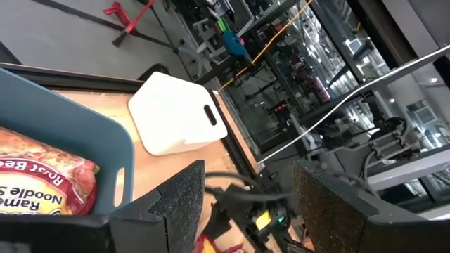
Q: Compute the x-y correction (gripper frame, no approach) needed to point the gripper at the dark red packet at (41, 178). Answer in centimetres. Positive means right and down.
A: -18.2, 5.9
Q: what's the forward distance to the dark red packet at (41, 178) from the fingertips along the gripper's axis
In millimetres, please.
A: 83
